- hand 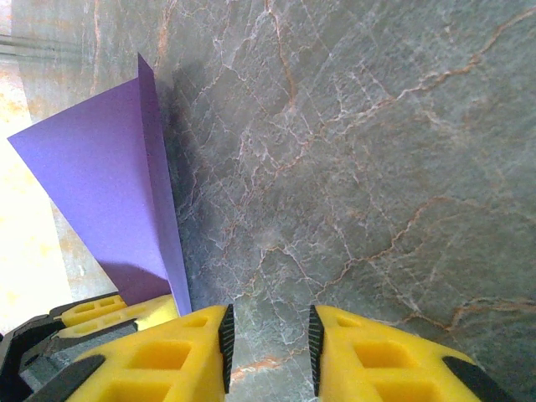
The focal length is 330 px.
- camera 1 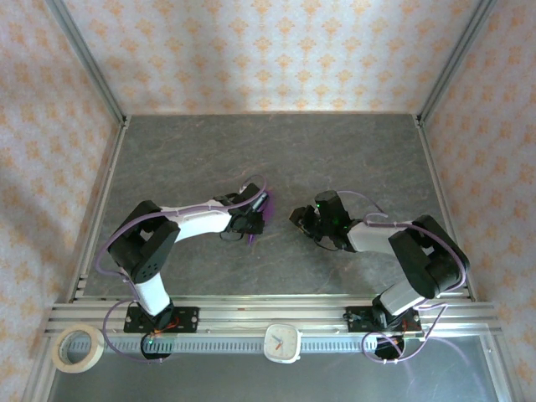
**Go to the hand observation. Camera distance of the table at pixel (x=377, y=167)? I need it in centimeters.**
9.1 cm

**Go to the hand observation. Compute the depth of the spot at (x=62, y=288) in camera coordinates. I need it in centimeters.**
61.0 cm

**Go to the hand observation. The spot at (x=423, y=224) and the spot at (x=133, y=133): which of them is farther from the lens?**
the spot at (x=133, y=133)

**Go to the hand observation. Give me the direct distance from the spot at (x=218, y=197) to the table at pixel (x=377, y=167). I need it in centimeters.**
8.5 cm

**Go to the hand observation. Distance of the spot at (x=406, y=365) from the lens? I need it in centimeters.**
6.5 cm

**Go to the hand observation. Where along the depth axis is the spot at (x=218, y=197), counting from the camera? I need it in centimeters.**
15.5 cm

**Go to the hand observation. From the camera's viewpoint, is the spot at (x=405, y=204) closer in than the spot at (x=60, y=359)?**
yes

